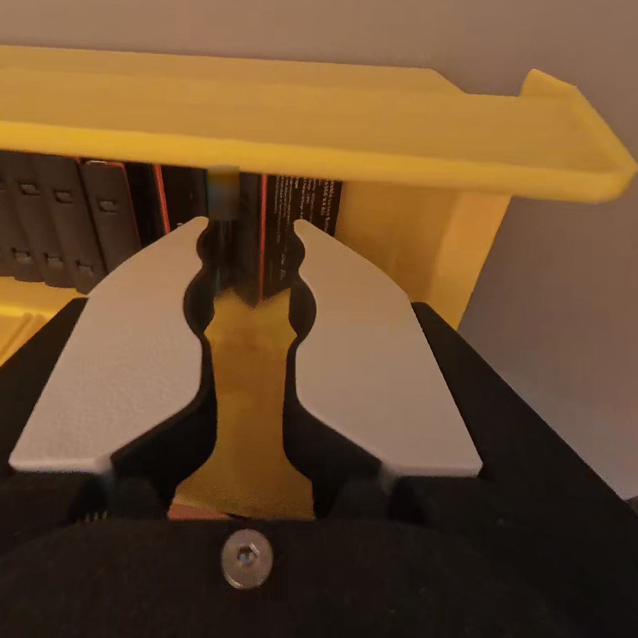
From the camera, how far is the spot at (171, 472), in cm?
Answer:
7.3 cm
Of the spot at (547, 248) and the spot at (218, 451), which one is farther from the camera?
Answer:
the spot at (547, 248)
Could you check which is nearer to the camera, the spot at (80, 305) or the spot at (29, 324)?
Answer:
the spot at (80, 305)
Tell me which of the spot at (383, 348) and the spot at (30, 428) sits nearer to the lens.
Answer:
the spot at (30, 428)
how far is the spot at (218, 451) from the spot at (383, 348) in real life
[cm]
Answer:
6.8 cm
